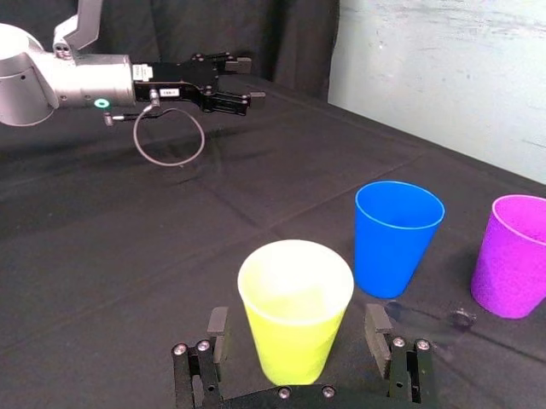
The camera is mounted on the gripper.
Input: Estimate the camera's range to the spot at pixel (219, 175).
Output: 44.6 centimeters
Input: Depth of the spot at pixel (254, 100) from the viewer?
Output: 40.1 centimeters
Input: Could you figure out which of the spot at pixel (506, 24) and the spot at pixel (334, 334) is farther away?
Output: the spot at pixel (506, 24)
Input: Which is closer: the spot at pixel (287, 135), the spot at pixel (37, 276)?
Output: the spot at pixel (37, 276)
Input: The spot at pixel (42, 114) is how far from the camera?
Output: 36.9 centimeters
